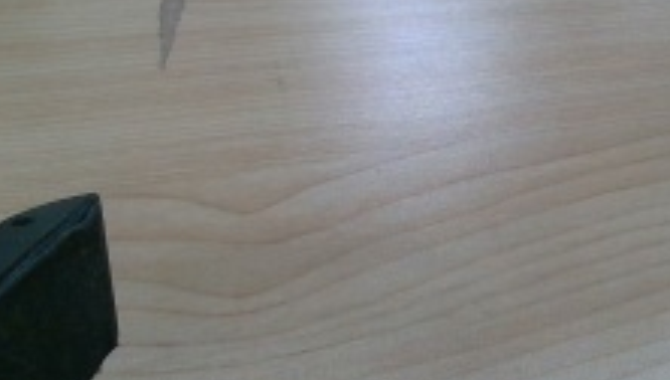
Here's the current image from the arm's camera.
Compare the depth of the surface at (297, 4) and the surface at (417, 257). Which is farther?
the surface at (297, 4)
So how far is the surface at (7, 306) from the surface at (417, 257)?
9.7 cm
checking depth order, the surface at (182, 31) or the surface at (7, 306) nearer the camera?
the surface at (7, 306)
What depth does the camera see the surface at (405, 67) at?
20.2 cm
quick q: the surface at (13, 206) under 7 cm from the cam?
no
